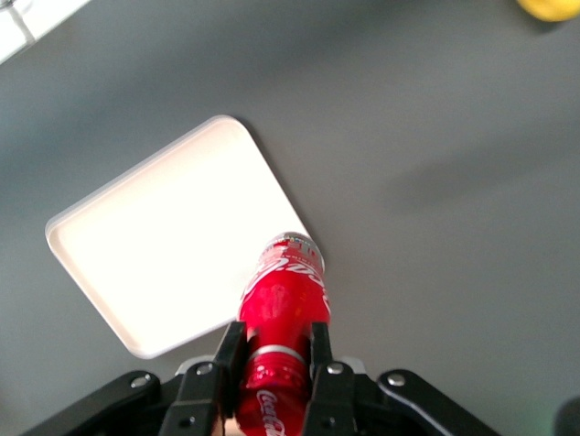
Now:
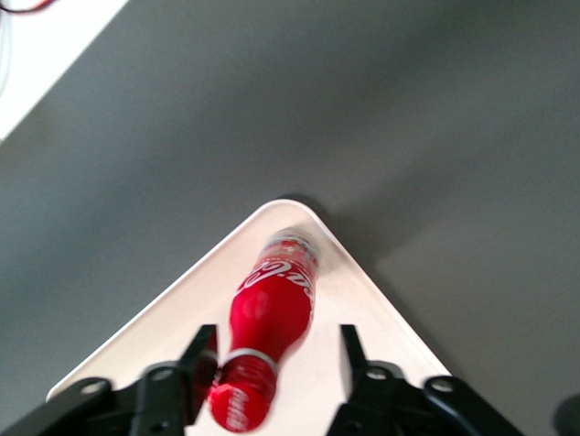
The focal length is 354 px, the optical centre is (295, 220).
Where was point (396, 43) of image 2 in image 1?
[317, 31]
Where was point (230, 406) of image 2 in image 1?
moved
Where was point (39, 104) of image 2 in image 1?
[71, 18]
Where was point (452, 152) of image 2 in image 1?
[340, 109]
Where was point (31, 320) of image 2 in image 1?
[45, 172]
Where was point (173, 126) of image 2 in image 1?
[164, 55]
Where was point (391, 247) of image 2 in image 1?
[293, 164]
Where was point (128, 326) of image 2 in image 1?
[114, 187]
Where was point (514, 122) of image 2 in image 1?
[380, 98]
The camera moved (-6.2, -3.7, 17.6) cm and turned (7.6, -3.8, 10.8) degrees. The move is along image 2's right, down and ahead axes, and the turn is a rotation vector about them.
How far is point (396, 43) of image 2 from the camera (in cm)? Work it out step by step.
Match in image 1: (317, 31)
Lens distortion: small
Corrected for the turn = (317, 31) rotated by (-7.6, 3.8, -10.8) degrees = (309, 84)
Disparity in x = 309 − 396 = -87 px
Pixels from centre = 309 − 295 = 14 px
Depth = (focal length × move right − pixels from centre × move ahead) ÷ disparity = (354 × (-6.2) − 14 × 17.6) ÷ (-87) = (-2194.8 − 246.4) ÷ (-87) = -2441.2 ÷ (-87) = 28.1 cm
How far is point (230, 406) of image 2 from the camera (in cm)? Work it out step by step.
Match in image 1: it moved, so can't triangulate
Depth by eye ≈ 12.7 cm
